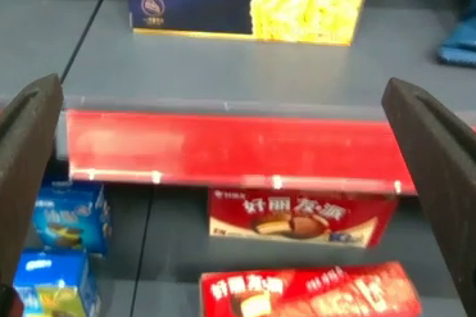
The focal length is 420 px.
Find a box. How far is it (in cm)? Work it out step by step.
Pixel: (344, 218)
Endpoints: (209, 210), (387, 222)
Size in the image = sqrt((387 - 209)^2 + (222 - 210)^2) = 178 px
Physical size ≈ 26.9 cm
Depth = focal length * physical size / size in the image = 420 * 26.9 / 178 = 63.5 cm
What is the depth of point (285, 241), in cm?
65.6
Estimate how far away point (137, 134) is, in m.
0.264
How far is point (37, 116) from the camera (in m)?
0.104
